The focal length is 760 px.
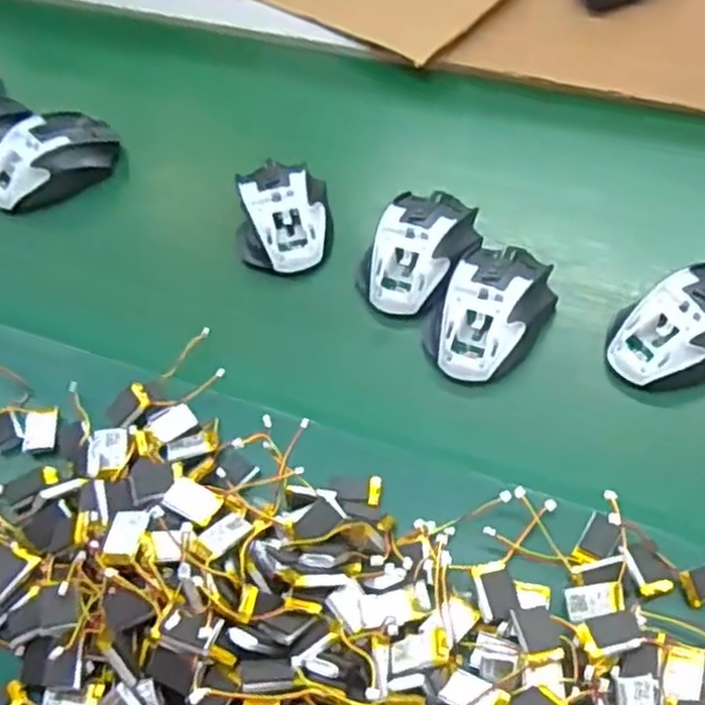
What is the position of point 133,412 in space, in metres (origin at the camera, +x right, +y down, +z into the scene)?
(-0.141, 0.046, 0.516)

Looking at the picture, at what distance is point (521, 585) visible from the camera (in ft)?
1.320

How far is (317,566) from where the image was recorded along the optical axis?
40.0cm

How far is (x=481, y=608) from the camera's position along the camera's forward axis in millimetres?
387

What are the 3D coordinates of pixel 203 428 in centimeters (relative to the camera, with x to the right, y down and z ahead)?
(-9.6, 5.6, 51.0)

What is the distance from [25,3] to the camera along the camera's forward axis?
975mm

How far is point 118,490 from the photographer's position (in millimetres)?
473

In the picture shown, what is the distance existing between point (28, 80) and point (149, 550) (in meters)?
0.775

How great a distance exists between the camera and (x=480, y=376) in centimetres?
51.0

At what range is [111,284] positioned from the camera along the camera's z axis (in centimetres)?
71.5

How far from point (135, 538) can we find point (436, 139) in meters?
0.502

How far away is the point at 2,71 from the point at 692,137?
791 millimetres

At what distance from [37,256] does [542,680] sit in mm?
559

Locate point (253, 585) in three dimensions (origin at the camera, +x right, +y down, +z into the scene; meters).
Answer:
(-0.052, 0.130, 0.404)

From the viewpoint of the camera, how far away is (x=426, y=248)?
56.4 centimetres

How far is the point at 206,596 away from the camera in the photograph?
1.273 feet

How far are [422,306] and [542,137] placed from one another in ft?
0.921
